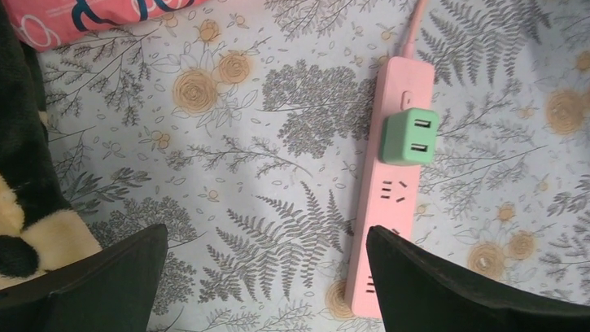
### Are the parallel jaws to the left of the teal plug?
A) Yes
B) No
A)

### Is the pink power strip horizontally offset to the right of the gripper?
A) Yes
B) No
A)

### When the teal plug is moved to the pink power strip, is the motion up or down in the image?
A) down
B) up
B)

